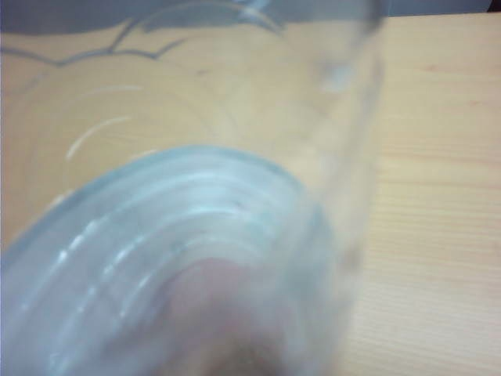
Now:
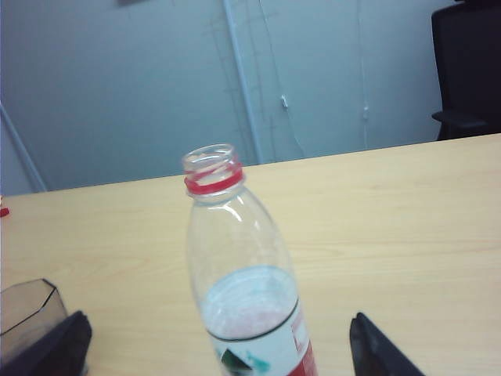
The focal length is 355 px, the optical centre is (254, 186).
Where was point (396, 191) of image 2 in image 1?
[464, 81]
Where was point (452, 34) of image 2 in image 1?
out of view
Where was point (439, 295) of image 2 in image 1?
out of view
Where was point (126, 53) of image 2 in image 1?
out of view
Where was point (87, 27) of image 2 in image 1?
out of view
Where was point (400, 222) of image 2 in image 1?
[476, 132]
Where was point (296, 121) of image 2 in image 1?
out of view
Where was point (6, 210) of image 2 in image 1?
out of view
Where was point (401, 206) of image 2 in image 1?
[475, 105]
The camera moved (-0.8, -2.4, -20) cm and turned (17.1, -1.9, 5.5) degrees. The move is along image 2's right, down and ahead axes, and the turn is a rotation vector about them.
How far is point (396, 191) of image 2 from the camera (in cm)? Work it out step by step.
Same point in image 1: (464, 81)
Lens distortion: small
With the camera's turn undone = (464, 81) rotated by (-17.1, 1.9, -5.5) degrees = (464, 169)
Parallax in x = 464 - 396 = 68 px
Pixels from centre = 464 - 254 = 210 px
Depth = (focal length * move right - pixels from centre * move ahead) / parallax = (355 * (-0.8) - 210 * (-20)) / 68 = (-284 - (-4200)) / 68 = 3916 / 68 = 57.6 cm
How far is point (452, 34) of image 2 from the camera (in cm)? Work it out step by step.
Same point in image 1: out of view, so can't triangulate
Depth ~ 135.0 cm
